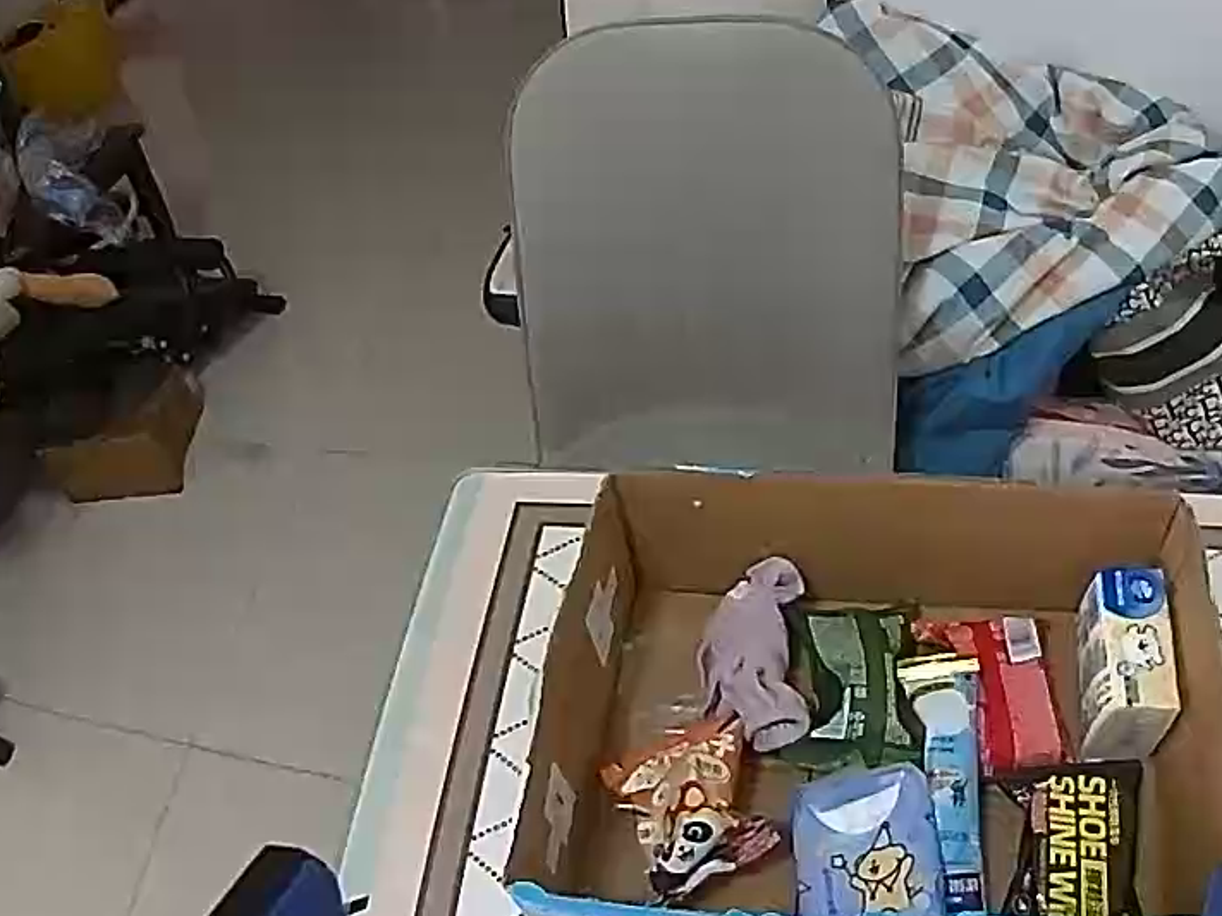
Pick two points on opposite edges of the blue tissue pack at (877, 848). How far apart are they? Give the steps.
Physical size ≈ 7.3 cm
Edges: (792, 854), (937, 845)
Size in the image = √((937 - 792)² + (854 - 845)²) = 145 px
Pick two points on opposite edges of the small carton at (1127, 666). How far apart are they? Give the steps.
Physical size ≈ 10.5 cm
Edges: (1126, 760), (1130, 569)
Size in the image = √((1130 - 1126)² + (760 - 569)²) = 191 px
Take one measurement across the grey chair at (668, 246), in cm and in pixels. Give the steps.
Physical size ≈ 37.5 cm
Edges: (513, 246), (898, 246)
Size in the image = 898 - 513 = 385 px
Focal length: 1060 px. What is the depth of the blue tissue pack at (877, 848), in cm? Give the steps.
Depth = focal length × physical size / size in the image = 1060 × 7.3 / 145 = 53.4 cm
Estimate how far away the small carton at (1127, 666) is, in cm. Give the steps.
Depth = focal length × physical size / size in the image = 1060 × 10.5 / 191 = 58.3 cm
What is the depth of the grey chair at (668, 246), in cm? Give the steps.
Depth = focal length × physical size / size in the image = 1060 × 37.5 / 385 = 103.2 cm
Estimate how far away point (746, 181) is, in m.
0.94
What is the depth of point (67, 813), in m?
1.31
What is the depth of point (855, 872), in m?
0.51
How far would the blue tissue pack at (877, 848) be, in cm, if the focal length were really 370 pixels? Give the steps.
Depth = focal length × physical size / size in the image = 370 × 7.3 / 145 = 18.6 cm
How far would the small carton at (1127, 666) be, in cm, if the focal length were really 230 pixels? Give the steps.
Depth = focal length × physical size / size in the image = 230 × 10.5 / 191 = 12.6 cm
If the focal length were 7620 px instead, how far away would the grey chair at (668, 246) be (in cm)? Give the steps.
Depth = focal length × physical size / size in the image = 7620 × 37.5 / 385 = 742.2 cm
